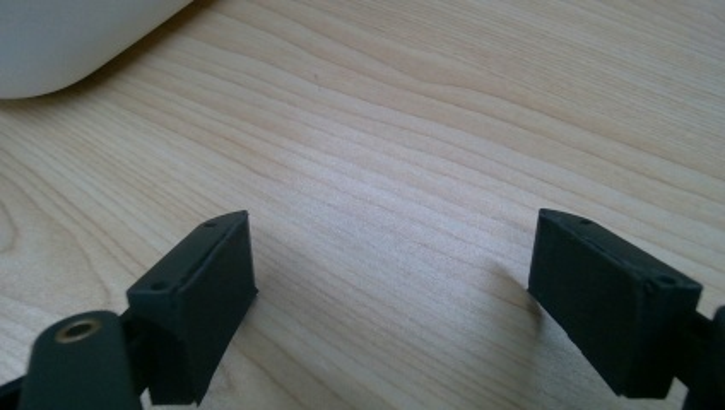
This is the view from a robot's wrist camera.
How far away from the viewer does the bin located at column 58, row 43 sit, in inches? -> 4.6 in
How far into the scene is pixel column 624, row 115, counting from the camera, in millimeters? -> 143 mm
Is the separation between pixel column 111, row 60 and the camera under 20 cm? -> yes
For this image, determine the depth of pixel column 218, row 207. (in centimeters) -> 11.6 cm
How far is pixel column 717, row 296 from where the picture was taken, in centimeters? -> 10.7 cm
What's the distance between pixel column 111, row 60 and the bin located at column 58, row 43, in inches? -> 1.2 in
